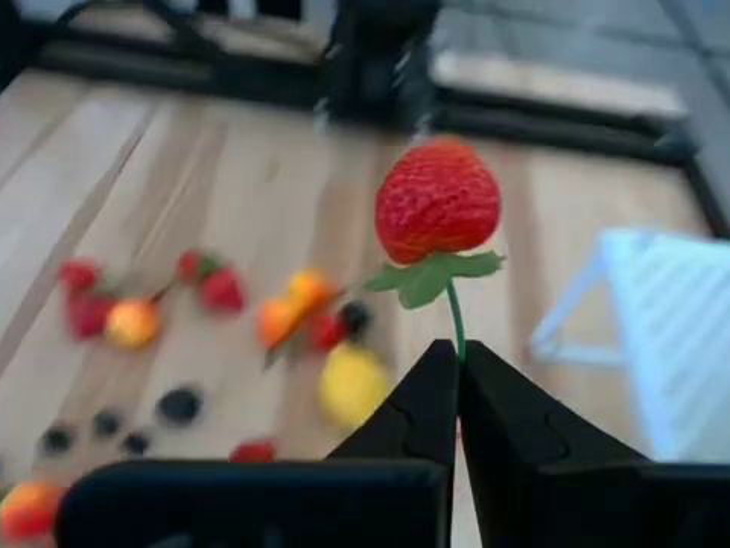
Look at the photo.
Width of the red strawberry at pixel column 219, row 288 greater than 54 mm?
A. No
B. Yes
A
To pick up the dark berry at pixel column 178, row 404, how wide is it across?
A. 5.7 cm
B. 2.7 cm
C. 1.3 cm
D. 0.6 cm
B
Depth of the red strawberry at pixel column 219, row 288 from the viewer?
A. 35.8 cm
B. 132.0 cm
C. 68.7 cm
A
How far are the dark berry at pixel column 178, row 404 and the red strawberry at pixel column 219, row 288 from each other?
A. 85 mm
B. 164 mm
A
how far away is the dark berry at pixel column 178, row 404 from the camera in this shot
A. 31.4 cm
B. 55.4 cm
A
